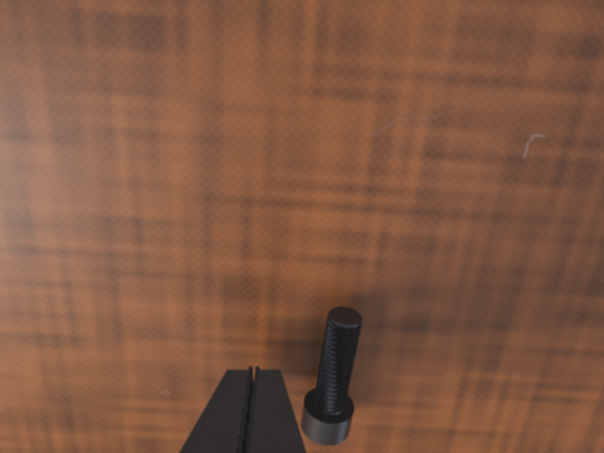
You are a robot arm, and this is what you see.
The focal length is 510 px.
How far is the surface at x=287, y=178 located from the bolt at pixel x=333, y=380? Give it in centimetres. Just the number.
4.7

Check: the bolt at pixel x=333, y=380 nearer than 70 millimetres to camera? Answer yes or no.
No

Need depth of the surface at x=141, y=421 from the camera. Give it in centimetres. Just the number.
13.4

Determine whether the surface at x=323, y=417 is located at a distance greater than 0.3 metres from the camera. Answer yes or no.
No

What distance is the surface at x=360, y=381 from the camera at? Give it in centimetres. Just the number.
12.9

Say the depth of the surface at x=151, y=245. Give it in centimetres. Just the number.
11.3

